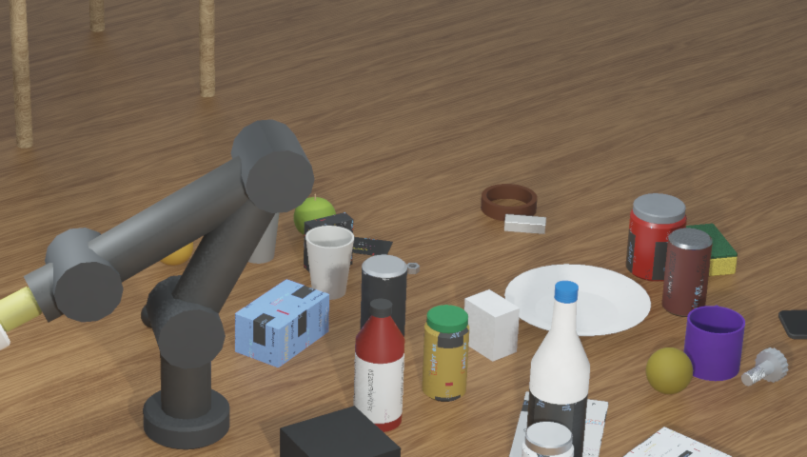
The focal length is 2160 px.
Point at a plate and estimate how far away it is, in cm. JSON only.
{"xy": [596, 302], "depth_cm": 329.7}
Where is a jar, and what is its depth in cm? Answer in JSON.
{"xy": [547, 441], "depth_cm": 268.2}
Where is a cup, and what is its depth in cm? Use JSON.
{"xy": [329, 259], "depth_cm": 324.3}
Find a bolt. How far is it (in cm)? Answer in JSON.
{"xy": [767, 367], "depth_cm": 308.8}
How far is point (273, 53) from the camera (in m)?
4.13
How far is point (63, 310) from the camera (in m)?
2.80
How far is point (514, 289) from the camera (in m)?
3.29
